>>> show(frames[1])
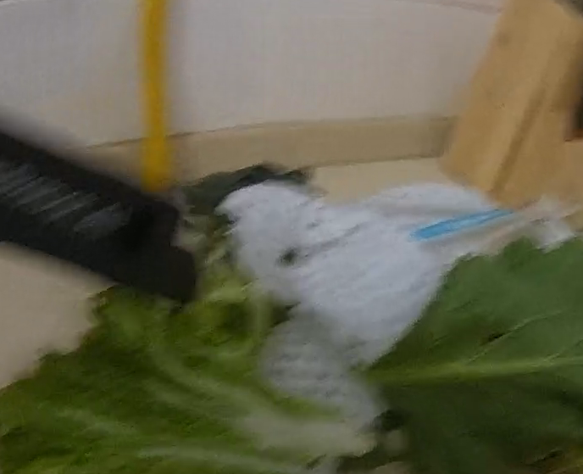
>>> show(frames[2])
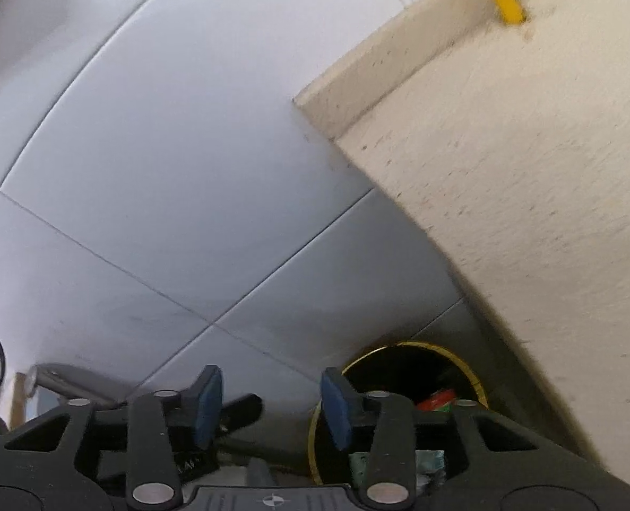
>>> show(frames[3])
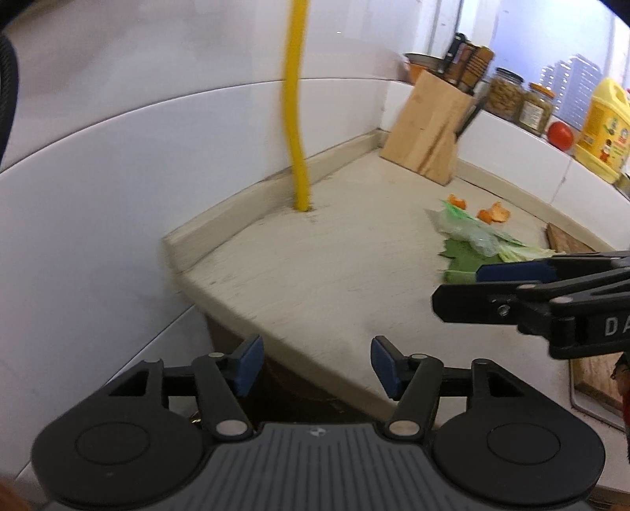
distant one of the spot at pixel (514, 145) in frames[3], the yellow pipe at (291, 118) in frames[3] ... The spot at pixel (514, 145) in frames[3].
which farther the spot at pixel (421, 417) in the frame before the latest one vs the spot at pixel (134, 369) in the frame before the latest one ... The spot at pixel (134, 369) in the frame before the latest one.
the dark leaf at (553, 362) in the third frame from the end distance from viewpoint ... 231 mm.
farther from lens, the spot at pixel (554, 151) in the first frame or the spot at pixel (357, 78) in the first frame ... The spot at pixel (357, 78) in the first frame.
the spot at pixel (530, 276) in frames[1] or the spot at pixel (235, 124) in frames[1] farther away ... The spot at pixel (235, 124) in frames[1].
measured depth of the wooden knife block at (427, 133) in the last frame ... 493 mm.
